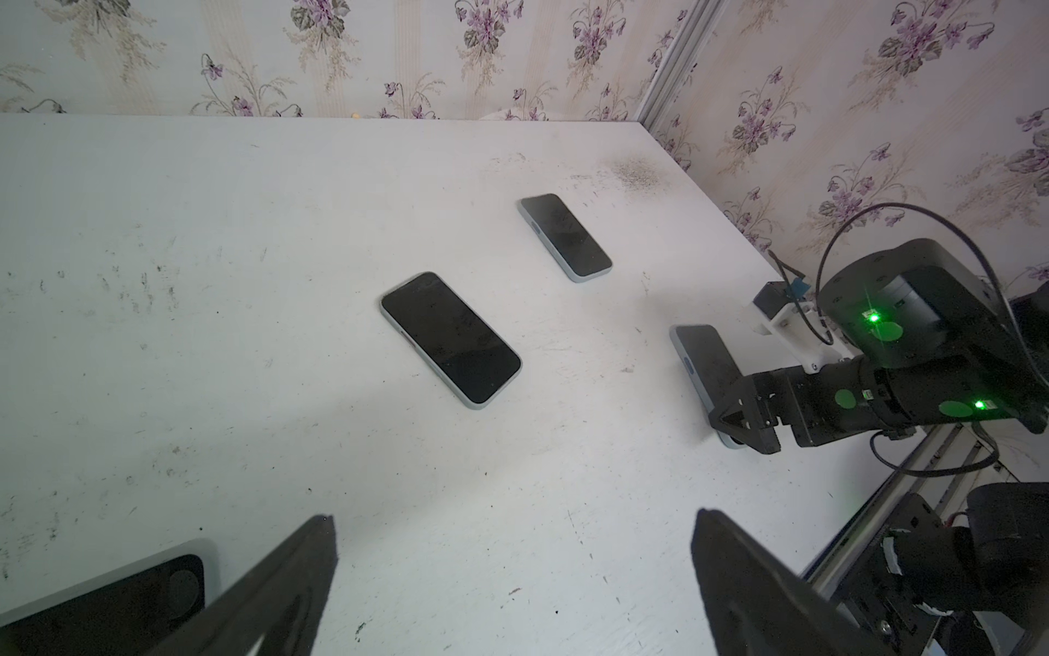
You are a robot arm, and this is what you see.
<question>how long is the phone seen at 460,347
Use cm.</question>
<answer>14.7 cm</answer>
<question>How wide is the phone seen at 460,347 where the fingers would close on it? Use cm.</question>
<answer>7.3 cm</answer>
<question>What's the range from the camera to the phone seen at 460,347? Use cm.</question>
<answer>36.9 cm</answer>
